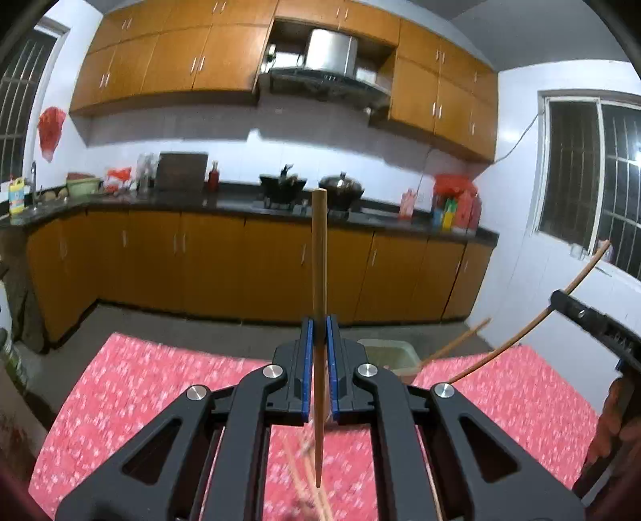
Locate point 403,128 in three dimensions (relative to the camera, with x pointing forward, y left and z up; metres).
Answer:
(1.614, -0.638, 1.006)

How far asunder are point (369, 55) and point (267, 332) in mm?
2256

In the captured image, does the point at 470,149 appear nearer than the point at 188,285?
No

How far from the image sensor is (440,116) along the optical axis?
1493mm

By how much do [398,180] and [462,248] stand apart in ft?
2.618

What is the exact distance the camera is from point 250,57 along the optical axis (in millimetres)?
1132

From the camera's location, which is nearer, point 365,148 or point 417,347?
point 417,347

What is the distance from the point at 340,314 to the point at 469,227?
53.89 inches

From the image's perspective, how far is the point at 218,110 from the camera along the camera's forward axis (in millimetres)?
1536

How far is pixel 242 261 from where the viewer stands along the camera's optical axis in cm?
138.7

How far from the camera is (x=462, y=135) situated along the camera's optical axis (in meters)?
1.572

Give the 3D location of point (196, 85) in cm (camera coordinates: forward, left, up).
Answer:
(113.1, 78.6, 111.3)

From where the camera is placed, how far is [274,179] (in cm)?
145.4

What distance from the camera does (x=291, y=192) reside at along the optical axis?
1.521 m

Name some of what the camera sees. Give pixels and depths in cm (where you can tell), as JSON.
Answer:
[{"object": "wooden chopstick", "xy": [319, 256]}, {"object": "dark counter", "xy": [224, 202], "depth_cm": 138.3}]

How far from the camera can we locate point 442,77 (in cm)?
137.1

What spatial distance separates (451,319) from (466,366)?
5.408ft

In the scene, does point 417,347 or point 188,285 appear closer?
point 188,285
